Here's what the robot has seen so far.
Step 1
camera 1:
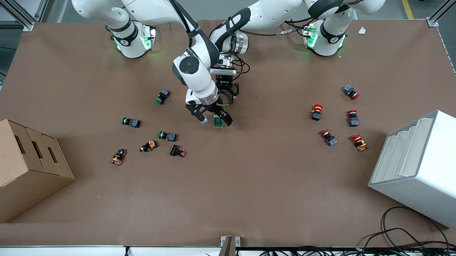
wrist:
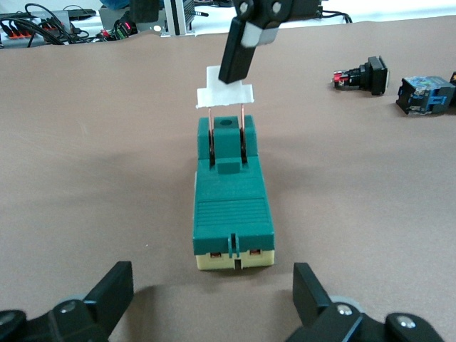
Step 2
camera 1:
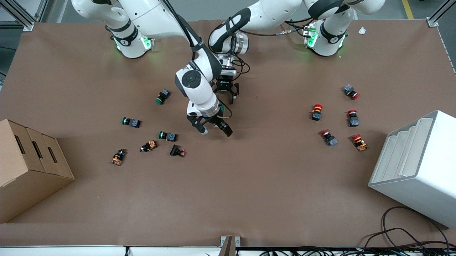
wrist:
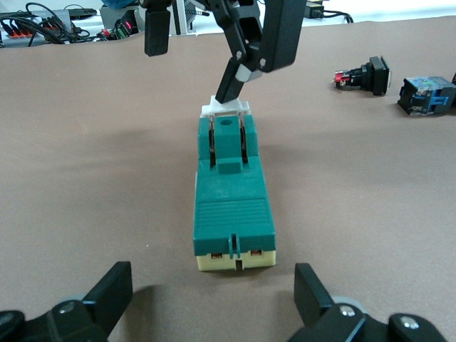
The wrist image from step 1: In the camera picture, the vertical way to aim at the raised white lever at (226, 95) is up.
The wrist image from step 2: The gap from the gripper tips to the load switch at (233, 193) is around 5.2 centimeters.
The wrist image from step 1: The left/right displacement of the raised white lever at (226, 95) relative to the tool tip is 0.7 centimeters right.
